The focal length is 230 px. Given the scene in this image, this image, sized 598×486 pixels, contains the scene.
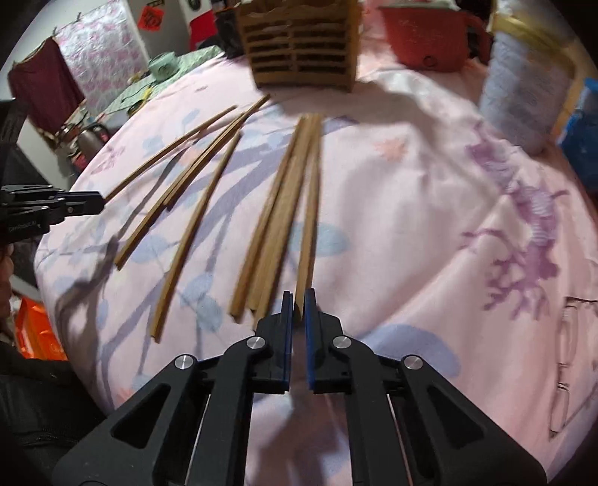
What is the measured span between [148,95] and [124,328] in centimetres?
170.0

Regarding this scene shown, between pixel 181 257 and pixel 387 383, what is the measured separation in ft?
0.493

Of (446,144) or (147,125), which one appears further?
(147,125)

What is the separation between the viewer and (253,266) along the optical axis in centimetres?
14.4

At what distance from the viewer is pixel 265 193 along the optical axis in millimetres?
173

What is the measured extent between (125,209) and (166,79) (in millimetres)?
1673

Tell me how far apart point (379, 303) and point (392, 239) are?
44mm

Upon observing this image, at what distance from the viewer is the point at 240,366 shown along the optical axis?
6.6 centimetres

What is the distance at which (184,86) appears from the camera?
0.344m

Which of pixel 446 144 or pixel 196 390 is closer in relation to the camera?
pixel 196 390

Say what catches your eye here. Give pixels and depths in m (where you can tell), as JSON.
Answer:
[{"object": "holder", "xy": [303, 49], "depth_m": 0.207}, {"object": "red pot", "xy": [430, 37]}]

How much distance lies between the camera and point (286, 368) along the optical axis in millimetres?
72

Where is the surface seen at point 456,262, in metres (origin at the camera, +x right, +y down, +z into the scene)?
(0.105, 0.016, 0.128)

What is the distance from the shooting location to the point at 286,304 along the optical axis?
0.110 metres

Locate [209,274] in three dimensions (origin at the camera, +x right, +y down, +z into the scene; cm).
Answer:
(-6.1, 2.4, 14.5)

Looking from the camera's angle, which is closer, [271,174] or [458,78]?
[271,174]

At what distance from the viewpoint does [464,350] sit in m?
0.100

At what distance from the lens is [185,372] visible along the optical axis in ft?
0.196
